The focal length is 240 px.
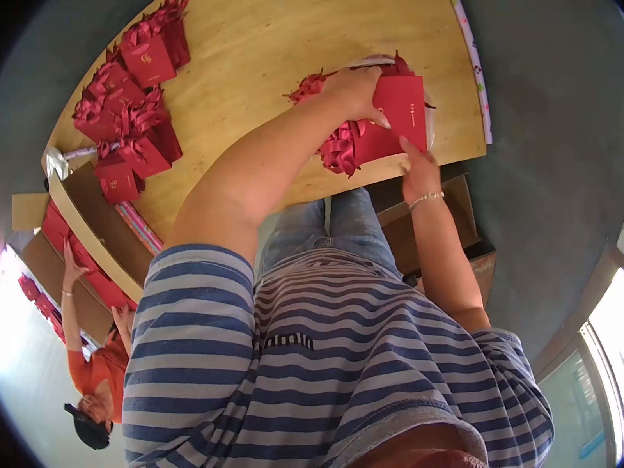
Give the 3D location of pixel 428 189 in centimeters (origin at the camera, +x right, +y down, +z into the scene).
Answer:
(17.2, -6.7, 32.3)

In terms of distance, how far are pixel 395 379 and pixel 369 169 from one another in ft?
2.02

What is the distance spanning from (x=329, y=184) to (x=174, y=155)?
477 mm

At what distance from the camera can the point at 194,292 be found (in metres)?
0.14

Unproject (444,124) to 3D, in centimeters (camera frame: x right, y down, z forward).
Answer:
(37.1, -31.5, 55.9)

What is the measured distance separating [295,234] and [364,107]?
0.35m

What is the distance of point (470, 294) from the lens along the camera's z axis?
0.989 feet

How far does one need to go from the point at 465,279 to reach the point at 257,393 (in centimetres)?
32.6

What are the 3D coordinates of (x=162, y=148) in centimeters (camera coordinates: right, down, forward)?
(-42.6, -23.8, 55.2)

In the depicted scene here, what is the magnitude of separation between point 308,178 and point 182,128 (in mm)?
422

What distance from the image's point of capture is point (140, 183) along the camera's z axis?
669mm

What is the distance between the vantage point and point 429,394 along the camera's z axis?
119mm

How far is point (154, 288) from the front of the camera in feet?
0.47

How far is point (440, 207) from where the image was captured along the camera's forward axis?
322 mm

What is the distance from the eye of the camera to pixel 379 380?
138mm

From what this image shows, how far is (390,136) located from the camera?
0.38m

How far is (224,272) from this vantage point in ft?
0.54

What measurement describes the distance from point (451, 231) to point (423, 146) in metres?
0.16
